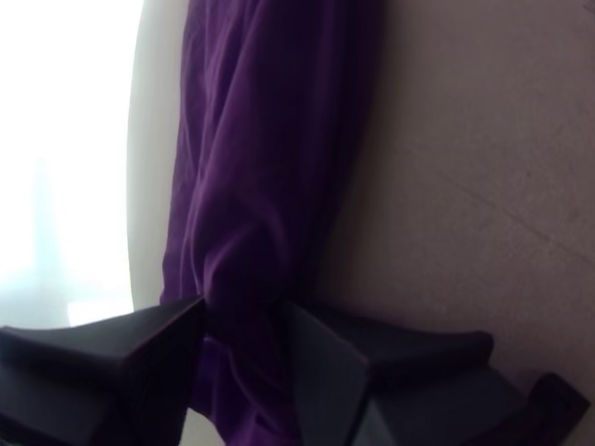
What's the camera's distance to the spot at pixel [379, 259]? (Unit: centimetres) About 7.4 cm.
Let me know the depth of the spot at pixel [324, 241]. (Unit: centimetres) About 8.8 cm.
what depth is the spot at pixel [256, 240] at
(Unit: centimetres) About 9.1 cm.
